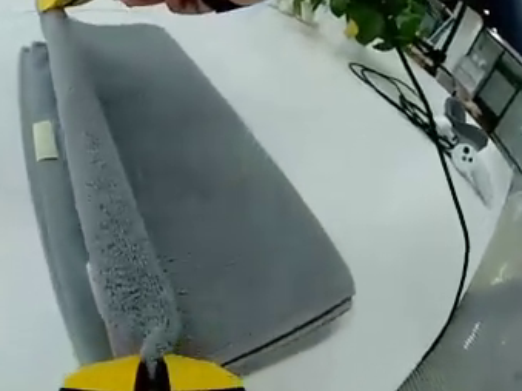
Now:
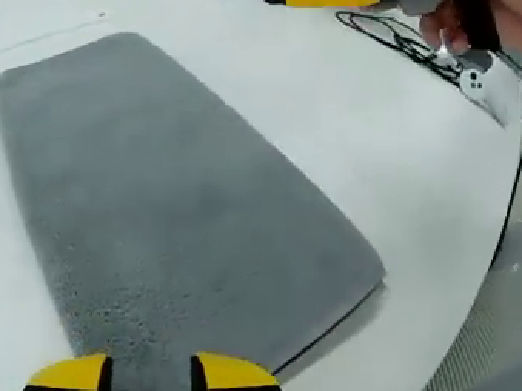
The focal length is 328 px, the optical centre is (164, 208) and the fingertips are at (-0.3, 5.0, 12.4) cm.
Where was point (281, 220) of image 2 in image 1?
[267, 222]
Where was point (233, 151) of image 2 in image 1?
[234, 153]
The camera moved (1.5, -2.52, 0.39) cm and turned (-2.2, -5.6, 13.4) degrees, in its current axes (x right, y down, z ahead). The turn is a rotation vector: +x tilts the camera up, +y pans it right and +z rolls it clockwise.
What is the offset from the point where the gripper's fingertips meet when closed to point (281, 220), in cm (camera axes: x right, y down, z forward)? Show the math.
Match in image 1: (267, 222)
Lens distortion: small
Corrected for the turn = (267, 222) rotated by (2.2, 5.6, -13.4) degrees = (302, 181)
Disparity in y = 181 − 220 = -39 px
Pixels from centre = 181 − 208 = -27 px
Depth = (focal length × move down − pixels from centre × move ahead) ÷ disparity = (328 × (-2.52) − (-27) × 0.39) ÷ (-39) = (-826.56 − (-10.53)) ÷ (-39) = -816.03 ÷ (-39) = 20.9 cm
Right of the camera ≈ 7.8 cm
Down from the camera ≈ 0.8 cm
Offset = (right, down, depth) − fingertips = (7.8, 0.8, 20.9) − (-0.3, 5.0, 12.4) = (8.1, -4.2, 8.5) cm
Between the fingers? no
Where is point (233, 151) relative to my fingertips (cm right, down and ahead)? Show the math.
Match in image 1: (234, 153)
Lens distortion: small
Corrected for the turn = (234, 153) rotated by (2.2, 5.6, -13.4) degrees = (252, 119)
Disparity in y = 119 − 151 = -32 px
Pixels from centre = 119 − 208 = -89 px
Depth = (focal length × move down − pixels from centre × move ahead) ÷ disparity = (328 × (-2.52) − (-89) × 0.39) ÷ (-32) = (-826.56 − (-34.71)) ÷ (-32) = -791.85 ÷ (-32) = 24.7 cm
Right of the camera = (x − centre x) × depth ÷ focal length = (233 − 164) × 24.7 ÷ 328 = 5.2 cm
Down from the camera = (y − centre y) × depth ÷ focal length = (151 − 208) × 24.7 ÷ 328 = -4.3 cm
Offset = (right, down, depth) − fingertips = (5.2, -4.3, 24.7) − (-0.3, 5.0, 12.4) = (5.5, -9.3, 12.3) cm
Between the fingers? no
